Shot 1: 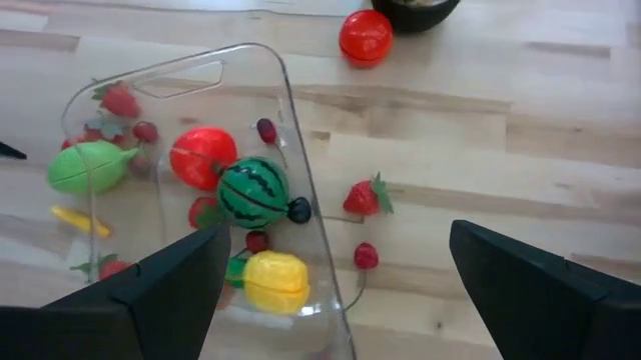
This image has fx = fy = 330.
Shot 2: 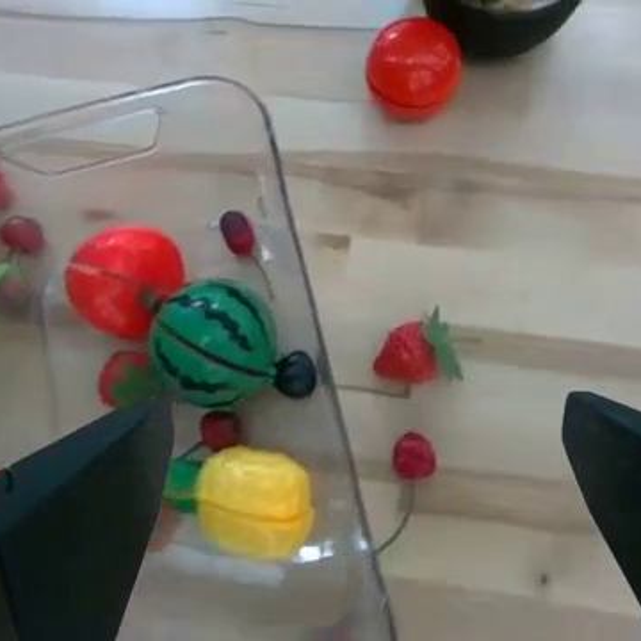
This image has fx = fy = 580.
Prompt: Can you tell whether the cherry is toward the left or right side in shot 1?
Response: Left

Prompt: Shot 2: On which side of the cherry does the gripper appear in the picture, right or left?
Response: Right

